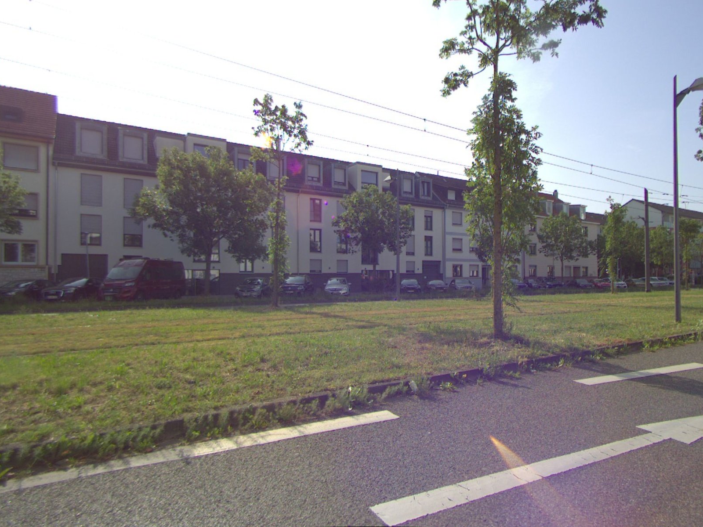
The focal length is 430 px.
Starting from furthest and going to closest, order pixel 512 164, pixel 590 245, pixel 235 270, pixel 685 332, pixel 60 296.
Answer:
pixel 590 245 > pixel 235 270 > pixel 60 296 > pixel 685 332 > pixel 512 164

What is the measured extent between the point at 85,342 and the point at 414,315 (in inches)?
309

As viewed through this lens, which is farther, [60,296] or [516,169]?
[60,296]

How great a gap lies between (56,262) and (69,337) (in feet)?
88.7

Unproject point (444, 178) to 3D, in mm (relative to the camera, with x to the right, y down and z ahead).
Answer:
(12281, -10629, 55970)

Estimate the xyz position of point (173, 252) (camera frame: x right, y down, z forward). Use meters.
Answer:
(-14.04, -0.81, 35.10)

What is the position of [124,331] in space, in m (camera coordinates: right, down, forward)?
(-4.79, 1.39, 9.41)

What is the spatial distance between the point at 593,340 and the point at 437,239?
141ft

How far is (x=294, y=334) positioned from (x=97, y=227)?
30357mm

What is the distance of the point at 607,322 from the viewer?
10.1 meters

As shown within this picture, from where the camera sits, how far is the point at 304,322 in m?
10.6

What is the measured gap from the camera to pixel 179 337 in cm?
849

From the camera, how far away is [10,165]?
30.1 meters

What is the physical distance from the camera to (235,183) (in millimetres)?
25146

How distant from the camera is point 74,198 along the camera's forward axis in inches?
1254

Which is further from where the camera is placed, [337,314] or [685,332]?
[337,314]

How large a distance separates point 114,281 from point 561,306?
69.4 ft

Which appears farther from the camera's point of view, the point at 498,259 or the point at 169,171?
the point at 169,171

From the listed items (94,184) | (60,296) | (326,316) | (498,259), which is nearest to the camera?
(498,259)

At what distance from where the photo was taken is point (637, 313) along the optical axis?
11629 mm

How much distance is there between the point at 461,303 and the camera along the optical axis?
16521 mm

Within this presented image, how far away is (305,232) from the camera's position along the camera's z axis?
135 feet

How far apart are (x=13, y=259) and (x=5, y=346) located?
92.7 feet
